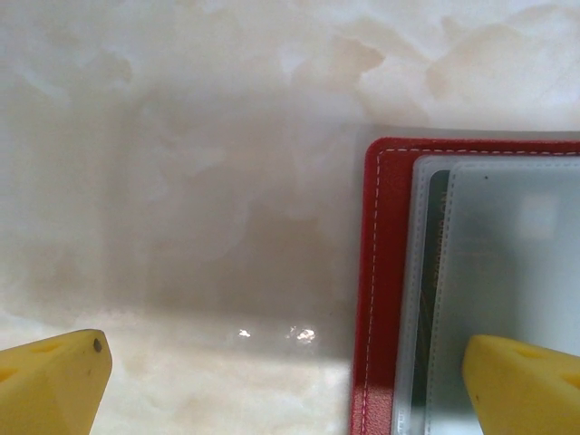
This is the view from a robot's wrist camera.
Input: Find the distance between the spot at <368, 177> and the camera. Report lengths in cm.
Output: 9.8
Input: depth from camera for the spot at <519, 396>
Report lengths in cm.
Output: 7.4
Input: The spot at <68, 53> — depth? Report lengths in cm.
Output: 10.1
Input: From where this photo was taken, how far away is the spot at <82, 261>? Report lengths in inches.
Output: 4.4
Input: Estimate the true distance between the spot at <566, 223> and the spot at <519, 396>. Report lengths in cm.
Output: 4.4
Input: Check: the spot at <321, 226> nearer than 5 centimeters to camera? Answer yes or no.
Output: no
